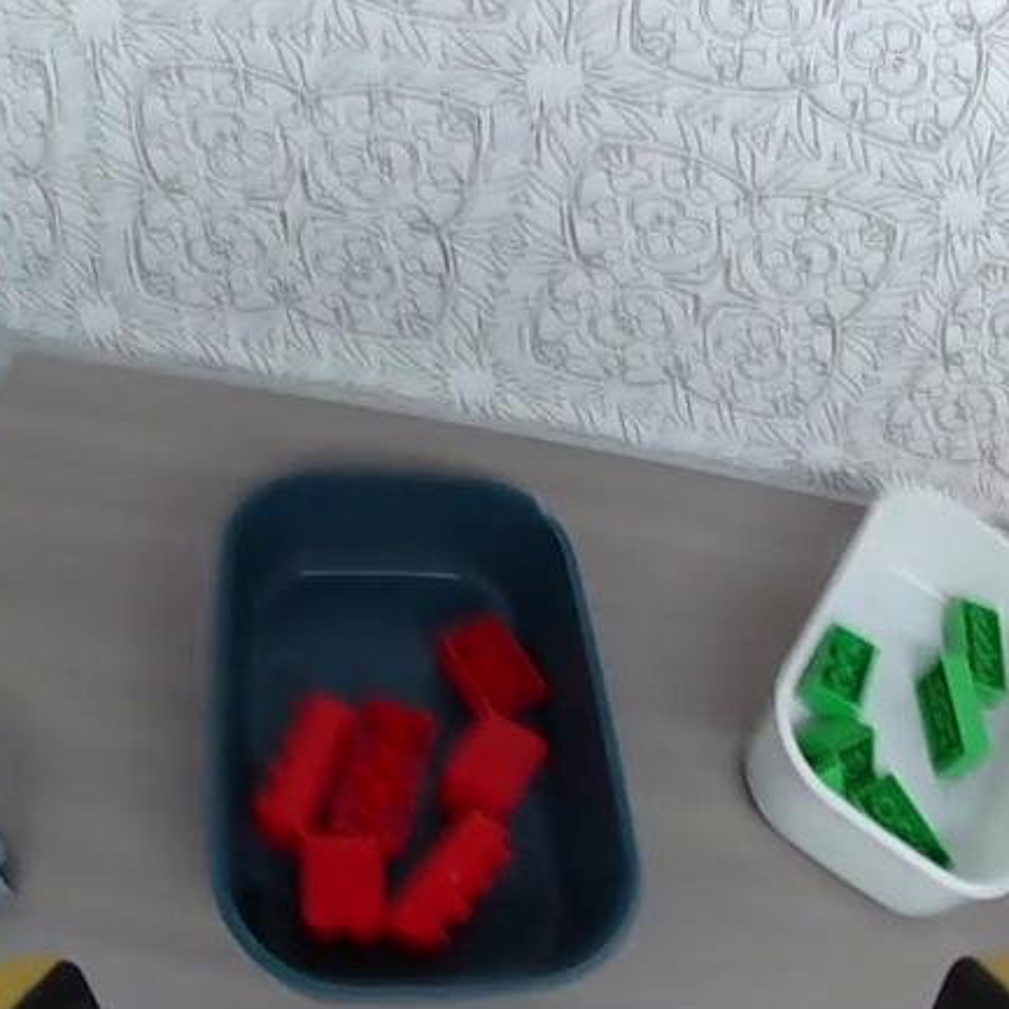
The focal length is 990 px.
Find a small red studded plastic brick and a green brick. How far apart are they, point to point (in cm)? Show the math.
Small red studded plastic brick: at (490, 665), depth ≈ 46.5 cm
Green brick: at (975, 637), depth ≈ 55.2 cm
Offset across the image ≈ 30.1 cm
Depth offset = 55.2 - 46.5 = 8.7 cm
Straight-line distance = √(offset across the image² + depth offset²) = √(30.1² + 8.7²) = 31.3 cm
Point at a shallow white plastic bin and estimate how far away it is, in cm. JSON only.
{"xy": [923, 553], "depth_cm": 56.4}
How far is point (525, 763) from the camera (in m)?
0.425
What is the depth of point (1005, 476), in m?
0.643
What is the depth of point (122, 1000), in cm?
35.1
